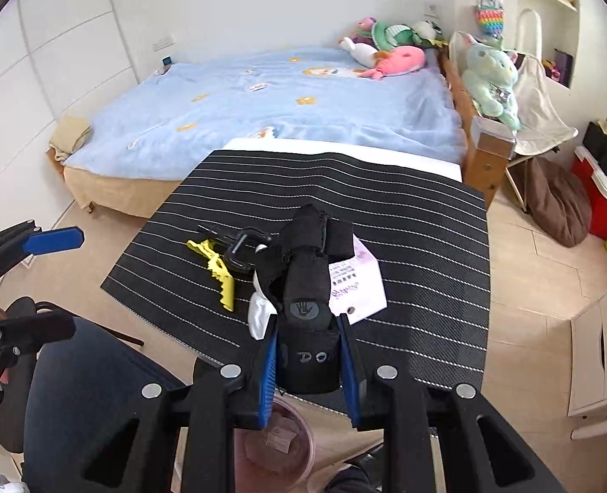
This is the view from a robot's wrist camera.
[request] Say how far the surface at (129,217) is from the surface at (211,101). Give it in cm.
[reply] 72.5 centimeters
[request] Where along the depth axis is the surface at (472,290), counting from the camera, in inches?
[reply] 8.1 inches
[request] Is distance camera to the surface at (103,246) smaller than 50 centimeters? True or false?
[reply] false
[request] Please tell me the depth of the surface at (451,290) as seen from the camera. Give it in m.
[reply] 0.209 meters
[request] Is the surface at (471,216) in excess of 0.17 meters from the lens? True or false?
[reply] true
